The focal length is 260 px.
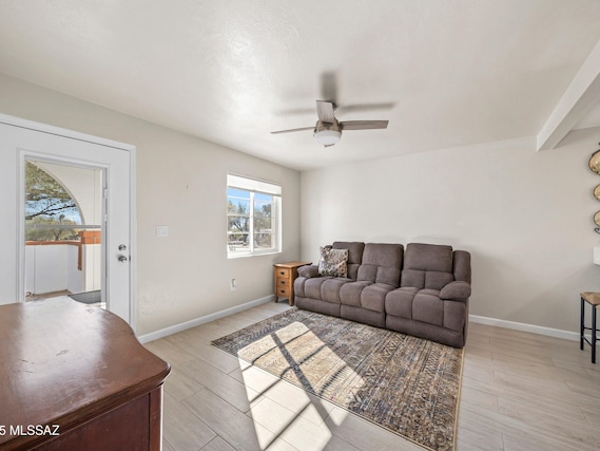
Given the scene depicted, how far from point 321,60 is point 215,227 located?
2.51 meters

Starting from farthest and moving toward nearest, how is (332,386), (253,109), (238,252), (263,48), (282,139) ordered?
(238,252) → (282,139) → (253,109) → (332,386) → (263,48)

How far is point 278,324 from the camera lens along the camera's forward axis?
130 inches

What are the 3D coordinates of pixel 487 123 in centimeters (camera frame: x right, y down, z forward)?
(203, -111, 275)

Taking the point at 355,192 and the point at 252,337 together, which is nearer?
the point at 252,337

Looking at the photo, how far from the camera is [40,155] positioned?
7.28 feet

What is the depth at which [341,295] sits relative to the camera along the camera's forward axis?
11.3 ft

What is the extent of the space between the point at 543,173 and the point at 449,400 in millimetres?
2861

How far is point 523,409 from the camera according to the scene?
1.77m

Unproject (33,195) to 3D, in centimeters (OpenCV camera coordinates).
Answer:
(-220, -25, 218)

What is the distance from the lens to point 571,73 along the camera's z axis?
6.11 ft

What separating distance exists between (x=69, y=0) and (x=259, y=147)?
7.84 feet

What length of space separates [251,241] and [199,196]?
1.22 meters

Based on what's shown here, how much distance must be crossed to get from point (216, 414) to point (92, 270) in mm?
1801

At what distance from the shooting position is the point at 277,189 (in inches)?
185

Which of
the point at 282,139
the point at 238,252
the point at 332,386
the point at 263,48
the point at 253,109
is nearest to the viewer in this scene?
the point at 263,48

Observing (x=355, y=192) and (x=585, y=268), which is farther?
(x=355, y=192)

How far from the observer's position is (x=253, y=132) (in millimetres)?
3126

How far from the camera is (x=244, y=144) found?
11.7ft

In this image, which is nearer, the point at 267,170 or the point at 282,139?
the point at 282,139

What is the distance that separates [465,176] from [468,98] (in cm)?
152

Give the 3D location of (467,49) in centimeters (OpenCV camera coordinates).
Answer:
(109, -114, 166)

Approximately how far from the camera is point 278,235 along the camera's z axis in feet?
15.6
